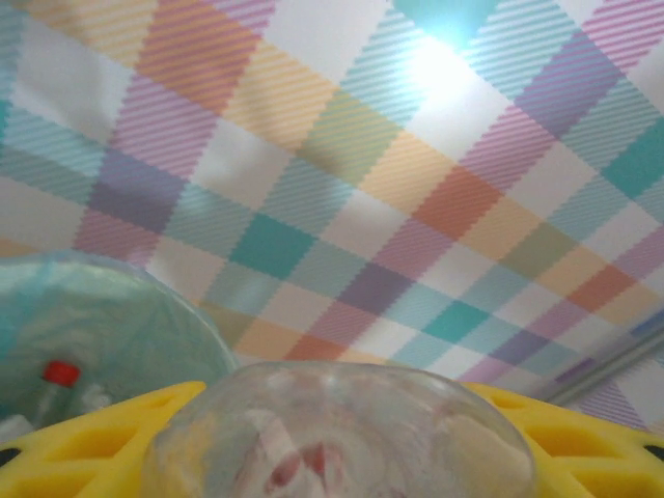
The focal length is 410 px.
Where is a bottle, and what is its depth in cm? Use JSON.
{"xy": [52, 398], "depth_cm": 40.4}
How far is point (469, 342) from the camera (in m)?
0.733
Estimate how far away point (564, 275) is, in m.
0.644
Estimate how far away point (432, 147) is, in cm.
47.0
